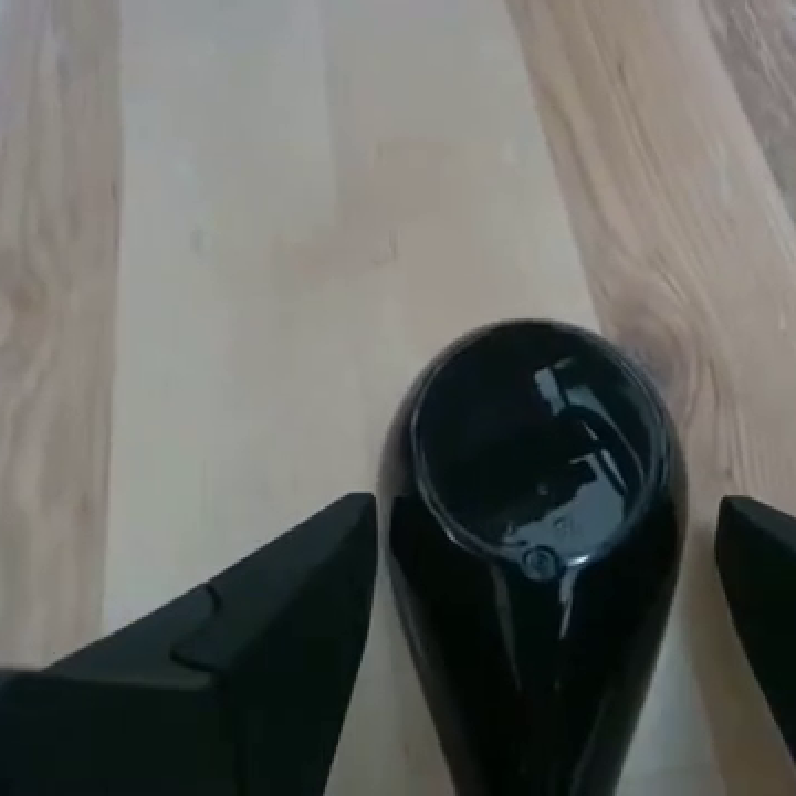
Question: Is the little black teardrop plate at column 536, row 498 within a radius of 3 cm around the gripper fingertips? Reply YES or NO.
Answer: YES

